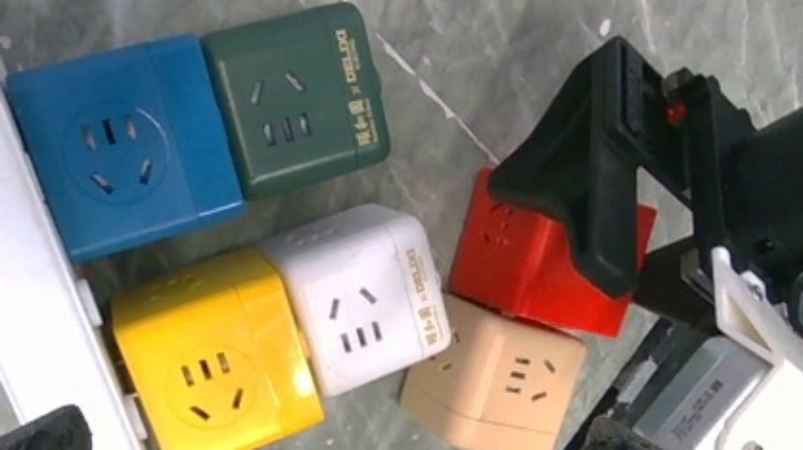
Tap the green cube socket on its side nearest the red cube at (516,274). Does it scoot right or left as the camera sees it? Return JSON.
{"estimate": "left"}
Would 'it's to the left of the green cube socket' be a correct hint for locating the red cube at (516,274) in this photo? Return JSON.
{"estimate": "no"}
